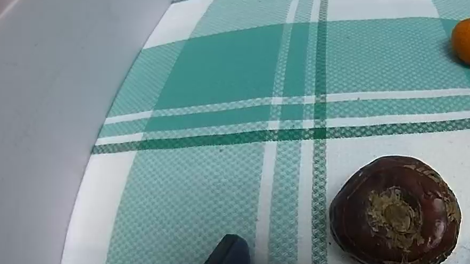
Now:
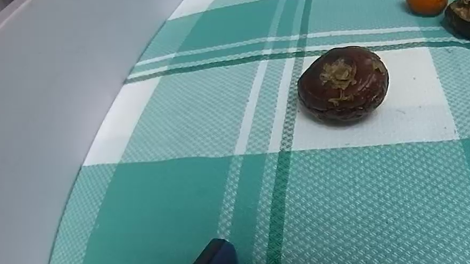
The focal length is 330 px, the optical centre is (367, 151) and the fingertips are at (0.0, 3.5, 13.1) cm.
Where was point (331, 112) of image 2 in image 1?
out of view
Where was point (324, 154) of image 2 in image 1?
out of view
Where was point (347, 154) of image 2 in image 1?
out of view
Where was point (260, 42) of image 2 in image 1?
[262, 106]
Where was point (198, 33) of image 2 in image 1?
[181, 76]
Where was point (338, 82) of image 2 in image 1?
[397, 236]
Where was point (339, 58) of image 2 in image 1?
[392, 186]
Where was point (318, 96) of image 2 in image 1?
[366, 252]
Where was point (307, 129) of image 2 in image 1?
out of view
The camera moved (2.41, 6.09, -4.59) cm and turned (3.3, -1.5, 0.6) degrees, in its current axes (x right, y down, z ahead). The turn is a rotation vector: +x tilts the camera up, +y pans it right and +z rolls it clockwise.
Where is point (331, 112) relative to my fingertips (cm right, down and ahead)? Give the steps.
Match in image 1: out of view, so can't triangulate
Estimated depth ≈ 14.2 cm
Right of the camera = (x − centre x) × depth / focal length = (331 − 367) × 14.2 / 330 = -1.5 cm
Down from the camera = (y − centre y) × depth / focal length = (112 − 151) × 14.2 / 330 = -1.7 cm
Offset = (right, down, depth) − fingertips = (-1.5, -1.7, 14.2) − (0.0, 3.5, 13.1) = (-1.5, -5.2, 1.1) cm
Between the fingers? no
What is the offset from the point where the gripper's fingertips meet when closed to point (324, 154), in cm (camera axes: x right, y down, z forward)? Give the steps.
Match in image 1: out of view, so can't triangulate
Estimated depth ≈ 14.2 cm
Right of the camera = (x − centre x) × depth / focal length = (324 − 367) × 14.2 / 330 = -1.9 cm
Down from the camera = (y − centre y) × depth / focal length = (154 − 151) × 14.2 / 330 = 0.1 cm
Offset = (right, down, depth) − fingertips = (-1.9, 0.1, 14.2) − (0.0, 3.5, 13.1) = (-1.9, -3.4, 1.1) cm
Between the fingers? no
